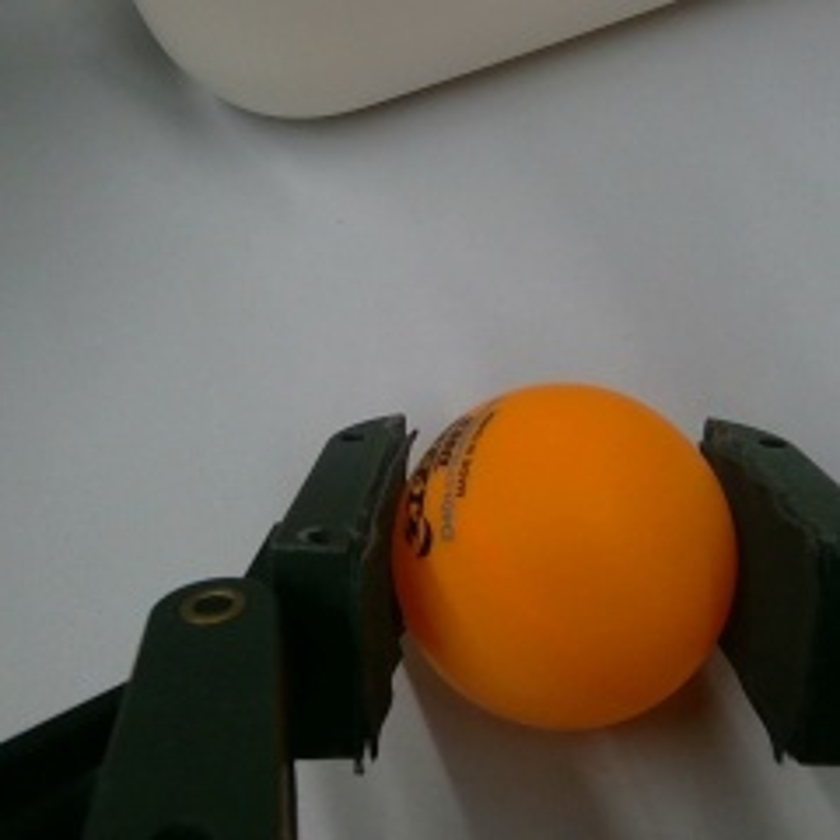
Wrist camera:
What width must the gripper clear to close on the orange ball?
0.03 m.
